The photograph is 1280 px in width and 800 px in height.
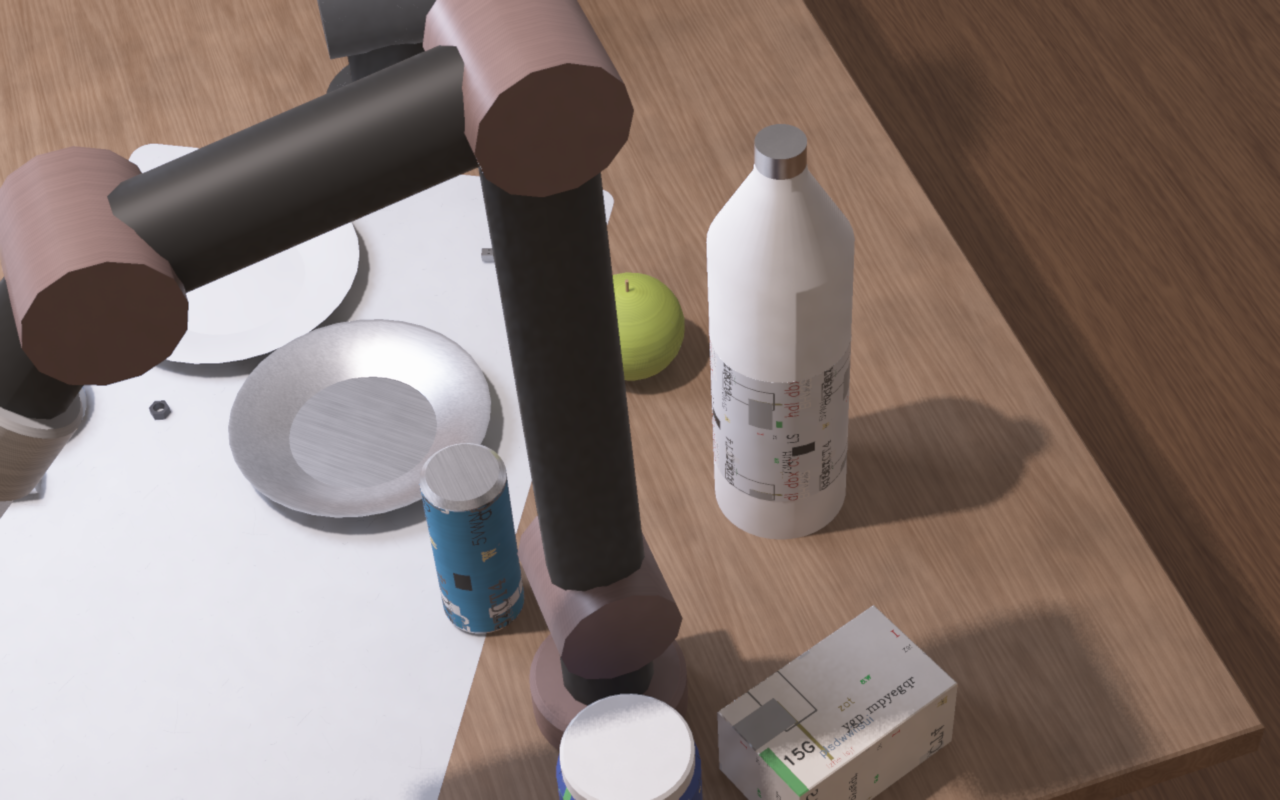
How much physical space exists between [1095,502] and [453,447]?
43.5 cm

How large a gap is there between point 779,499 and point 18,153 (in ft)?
2.35

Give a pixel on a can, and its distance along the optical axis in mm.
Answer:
(473, 537), 1329 mm

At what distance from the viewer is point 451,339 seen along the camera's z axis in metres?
1.58

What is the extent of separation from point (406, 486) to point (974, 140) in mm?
1538

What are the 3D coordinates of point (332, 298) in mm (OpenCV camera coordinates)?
(-224, -74, 1592)

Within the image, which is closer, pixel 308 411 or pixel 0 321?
pixel 0 321

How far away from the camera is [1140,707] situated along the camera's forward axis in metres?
1.35

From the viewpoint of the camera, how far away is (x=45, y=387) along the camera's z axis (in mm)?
987

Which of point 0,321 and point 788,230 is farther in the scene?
point 788,230

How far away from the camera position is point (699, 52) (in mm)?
1784

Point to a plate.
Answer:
[355, 416]

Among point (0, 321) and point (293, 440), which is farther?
point (293, 440)

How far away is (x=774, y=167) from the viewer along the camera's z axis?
1240 mm

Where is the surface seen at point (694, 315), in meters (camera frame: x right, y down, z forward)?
(0.040, -0.061, 1.588)

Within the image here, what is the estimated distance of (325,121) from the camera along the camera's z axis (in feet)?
3.15

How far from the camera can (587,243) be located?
3.407 ft

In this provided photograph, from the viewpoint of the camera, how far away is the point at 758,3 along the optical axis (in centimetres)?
182.3

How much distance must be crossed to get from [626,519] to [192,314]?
531mm
